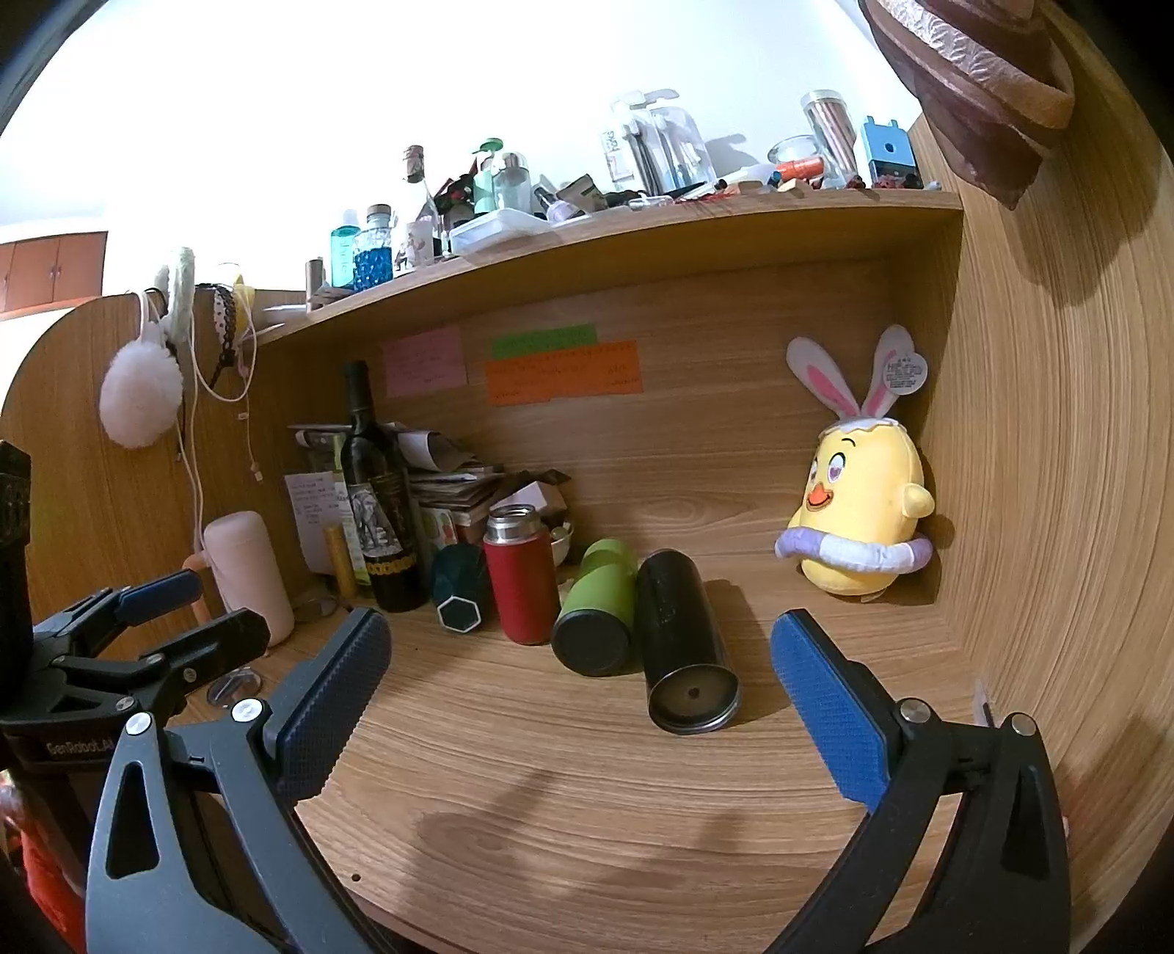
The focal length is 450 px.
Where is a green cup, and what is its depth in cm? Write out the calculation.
Position in the image: (593, 627)
Edge pixels: (566, 601), (634, 613)
Apparent span = √((634 − 566)² + (613 − 601)²) = 69 px
Physical span ≈ 5.7 cm
Depth = focal length × physical span / apparent span = 450 × 5.7 / 69 = 37.2 cm
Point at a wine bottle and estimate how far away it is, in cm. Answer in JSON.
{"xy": [373, 465], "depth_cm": 47.6}
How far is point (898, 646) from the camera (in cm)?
30.7
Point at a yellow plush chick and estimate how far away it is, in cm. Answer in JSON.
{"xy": [866, 494], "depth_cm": 35.2}
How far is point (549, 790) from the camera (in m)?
0.243
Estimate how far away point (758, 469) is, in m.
0.528
